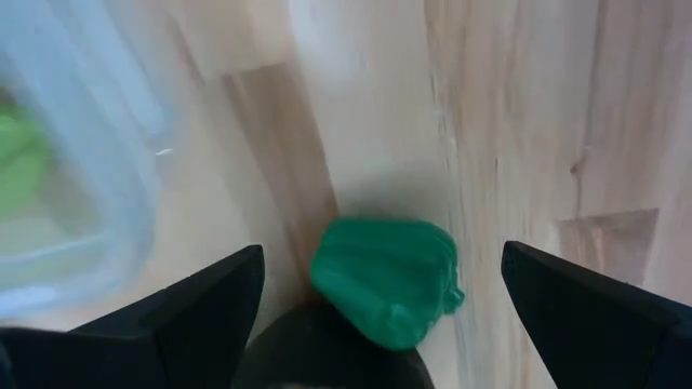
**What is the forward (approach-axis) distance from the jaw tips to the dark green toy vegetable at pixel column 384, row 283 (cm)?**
0.7

